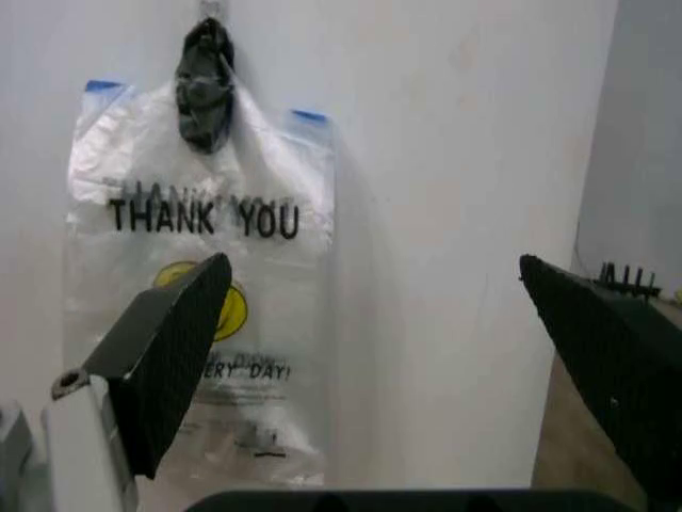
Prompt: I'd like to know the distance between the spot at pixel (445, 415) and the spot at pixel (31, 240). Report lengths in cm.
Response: 61.0 centimeters

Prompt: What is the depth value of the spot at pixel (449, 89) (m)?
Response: 0.444 meters

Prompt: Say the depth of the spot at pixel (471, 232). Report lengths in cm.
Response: 47.0 centimeters

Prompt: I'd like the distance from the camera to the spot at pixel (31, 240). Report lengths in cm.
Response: 46.7 centimeters

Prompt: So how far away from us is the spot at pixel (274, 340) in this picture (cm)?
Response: 42.8 centimeters

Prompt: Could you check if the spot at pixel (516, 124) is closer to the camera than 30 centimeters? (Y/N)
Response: N

